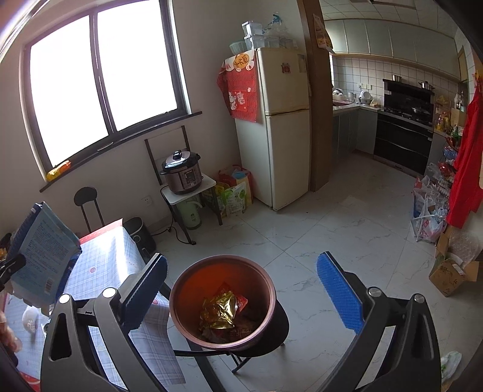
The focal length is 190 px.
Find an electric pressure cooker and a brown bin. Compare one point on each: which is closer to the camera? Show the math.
Electric pressure cooker: pixel (182, 172), depth: about 121.2 cm
Brown bin: pixel (181, 305), depth: about 41.1 cm
Compare the depths: 41.1 < 121.2
Answer: brown bin
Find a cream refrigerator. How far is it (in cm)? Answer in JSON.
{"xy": [284, 130], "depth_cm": 129.6}
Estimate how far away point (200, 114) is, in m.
1.49
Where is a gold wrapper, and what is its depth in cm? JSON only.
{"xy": [219, 312], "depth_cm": 43.9}
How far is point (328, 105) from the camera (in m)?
1.44
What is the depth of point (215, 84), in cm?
141.8
